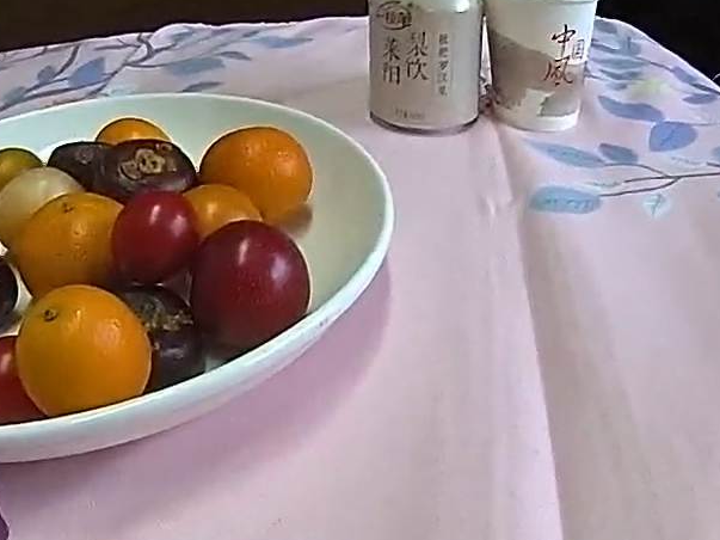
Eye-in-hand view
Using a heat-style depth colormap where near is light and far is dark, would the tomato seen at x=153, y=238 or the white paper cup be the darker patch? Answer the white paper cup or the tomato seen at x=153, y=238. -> the white paper cup
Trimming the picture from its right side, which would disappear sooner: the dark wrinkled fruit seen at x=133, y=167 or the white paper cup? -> the white paper cup
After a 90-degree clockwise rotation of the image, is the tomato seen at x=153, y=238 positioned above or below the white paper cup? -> above
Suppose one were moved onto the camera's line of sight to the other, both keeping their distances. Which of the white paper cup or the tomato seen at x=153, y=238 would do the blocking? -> the tomato
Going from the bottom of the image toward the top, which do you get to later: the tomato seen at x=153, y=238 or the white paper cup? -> the white paper cup
